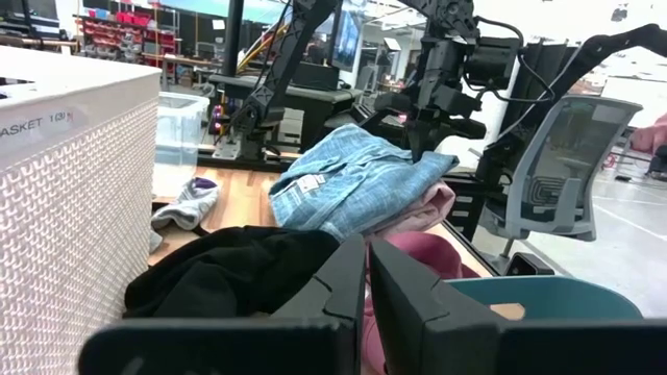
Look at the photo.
Could you estimate how far the point at (241, 163) is from the camera?

88.8 cm

From the camera's point of view, is the point at (561, 332) or the point at (248, 138) farther away?

the point at (248, 138)

Determine the distance from the point at (265, 179) to the point at (419, 94).

46.7 cm

Report the depth value at the point at (419, 94).

52.3 cm

